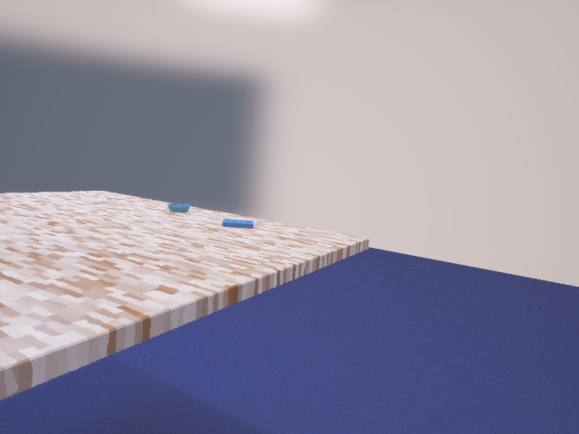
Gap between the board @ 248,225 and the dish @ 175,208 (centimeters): 18.3
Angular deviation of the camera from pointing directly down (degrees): 82
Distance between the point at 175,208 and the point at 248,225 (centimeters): 28.8
